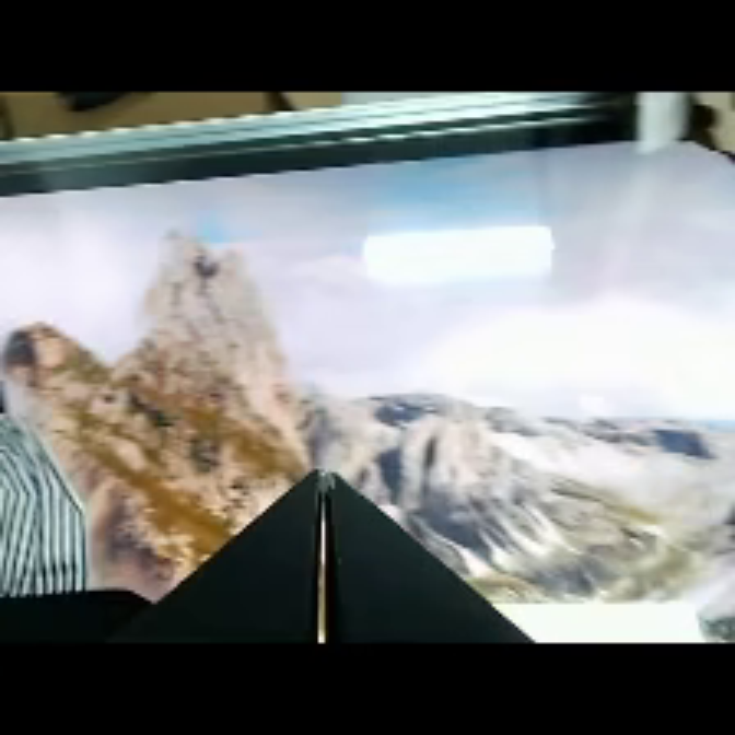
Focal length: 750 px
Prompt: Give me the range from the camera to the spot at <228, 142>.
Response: About 91.4 cm.

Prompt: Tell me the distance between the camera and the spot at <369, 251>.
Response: About 81.9 cm.

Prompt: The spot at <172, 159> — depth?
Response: About 94.2 cm.

